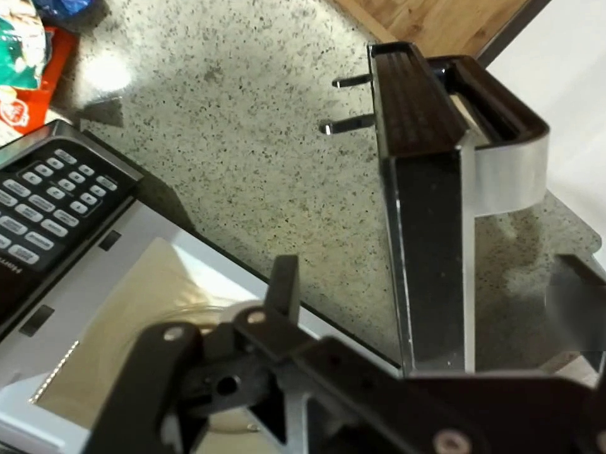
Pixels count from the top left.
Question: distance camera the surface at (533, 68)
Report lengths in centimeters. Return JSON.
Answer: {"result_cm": 89.3}

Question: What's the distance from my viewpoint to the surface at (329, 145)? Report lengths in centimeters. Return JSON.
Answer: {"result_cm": 45.6}

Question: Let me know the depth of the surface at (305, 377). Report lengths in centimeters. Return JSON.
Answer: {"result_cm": 8.8}

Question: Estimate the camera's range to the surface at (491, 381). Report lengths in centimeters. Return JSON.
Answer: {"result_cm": 9.2}

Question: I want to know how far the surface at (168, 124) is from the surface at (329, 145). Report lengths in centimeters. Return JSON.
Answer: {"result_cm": 15.8}

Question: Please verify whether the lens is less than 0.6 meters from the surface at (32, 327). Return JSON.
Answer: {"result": true}

